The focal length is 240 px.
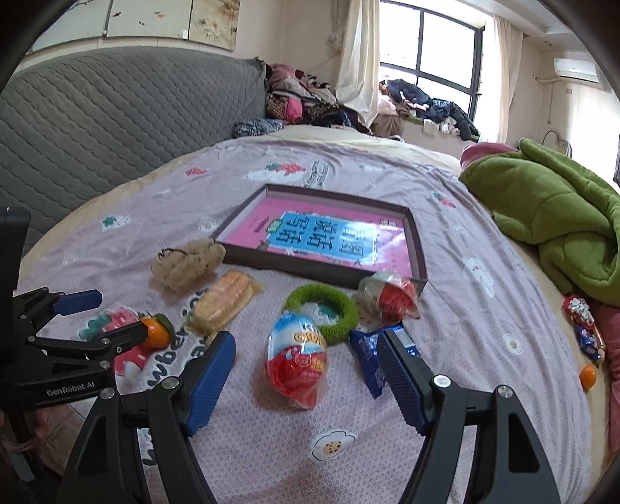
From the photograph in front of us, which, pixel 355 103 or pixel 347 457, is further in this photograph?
pixel 355 103

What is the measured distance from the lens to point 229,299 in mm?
236

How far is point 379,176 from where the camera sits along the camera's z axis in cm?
62.2

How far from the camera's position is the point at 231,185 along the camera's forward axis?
525mm

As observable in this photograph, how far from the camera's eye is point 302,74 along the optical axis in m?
1.634

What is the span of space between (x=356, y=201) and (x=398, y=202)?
13.3 cm

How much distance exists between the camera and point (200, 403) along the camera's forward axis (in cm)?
7.0

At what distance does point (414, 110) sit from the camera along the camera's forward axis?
211.2cm

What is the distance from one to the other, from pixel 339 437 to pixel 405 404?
0.100m

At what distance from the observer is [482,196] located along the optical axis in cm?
60.8

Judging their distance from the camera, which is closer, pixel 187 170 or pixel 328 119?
pixel 187 170

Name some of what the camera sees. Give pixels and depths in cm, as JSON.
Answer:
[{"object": "shallow box", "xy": [321, 271], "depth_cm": 29.4}, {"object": "wrapped toy egg", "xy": [296, 360], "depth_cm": 15.5}]

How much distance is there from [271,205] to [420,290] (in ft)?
1.043

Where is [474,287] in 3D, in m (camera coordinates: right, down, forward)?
(0.256, 0.025, 0.302)

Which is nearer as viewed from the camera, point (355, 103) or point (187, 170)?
point (187, 170)

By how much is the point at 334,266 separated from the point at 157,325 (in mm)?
210

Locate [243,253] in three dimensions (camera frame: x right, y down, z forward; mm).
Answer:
(-85, -23, 307)

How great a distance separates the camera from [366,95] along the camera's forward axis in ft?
6.163
